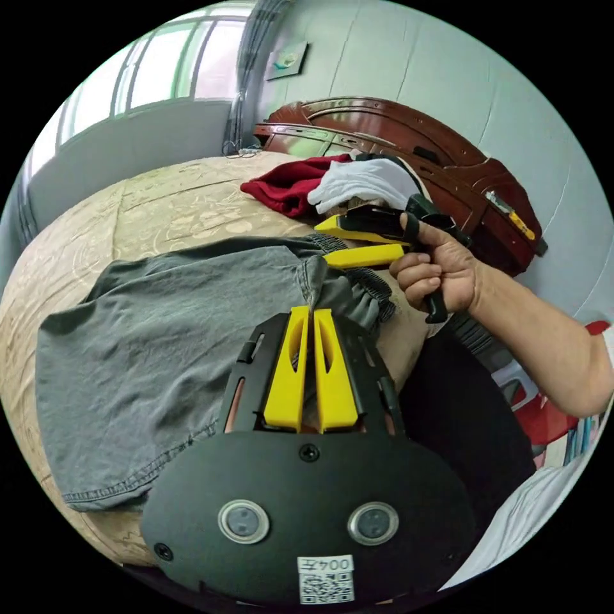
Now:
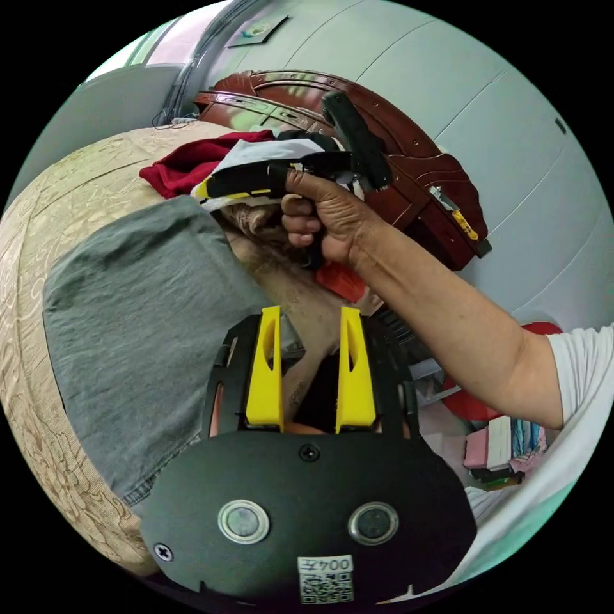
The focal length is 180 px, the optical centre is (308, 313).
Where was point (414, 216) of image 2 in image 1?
[478, 221]
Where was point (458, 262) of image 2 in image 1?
[522, 263]
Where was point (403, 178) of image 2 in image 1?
[461, 187]
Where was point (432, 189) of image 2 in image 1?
[487, 195]
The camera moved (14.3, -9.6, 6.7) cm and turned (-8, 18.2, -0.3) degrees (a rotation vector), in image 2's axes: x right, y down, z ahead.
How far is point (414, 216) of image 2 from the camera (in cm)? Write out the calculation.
In image 1: (478, 221)
Lens distortion: too large to triangulate
Depth ≈ 70.0 cm
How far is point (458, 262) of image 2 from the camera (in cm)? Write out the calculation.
In image 1: (522, 263)
Lens distortion: too large to triangulate
Depth ≈ 69.6 cm
